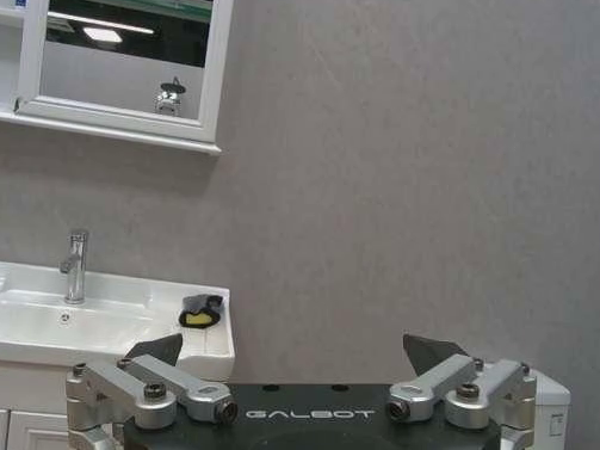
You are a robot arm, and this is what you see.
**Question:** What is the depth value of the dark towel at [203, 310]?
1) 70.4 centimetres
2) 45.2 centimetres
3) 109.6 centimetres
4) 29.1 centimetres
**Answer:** 3

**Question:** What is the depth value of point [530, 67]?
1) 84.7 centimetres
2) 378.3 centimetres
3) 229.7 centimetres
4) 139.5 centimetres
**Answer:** 4

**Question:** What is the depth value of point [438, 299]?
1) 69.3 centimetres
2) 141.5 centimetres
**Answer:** 2

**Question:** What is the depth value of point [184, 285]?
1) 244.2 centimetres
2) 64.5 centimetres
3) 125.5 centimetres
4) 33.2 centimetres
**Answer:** 3

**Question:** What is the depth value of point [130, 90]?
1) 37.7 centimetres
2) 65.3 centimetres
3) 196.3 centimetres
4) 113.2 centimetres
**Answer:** 4

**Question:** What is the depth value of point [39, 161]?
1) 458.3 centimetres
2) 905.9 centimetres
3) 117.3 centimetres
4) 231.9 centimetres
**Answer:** 3

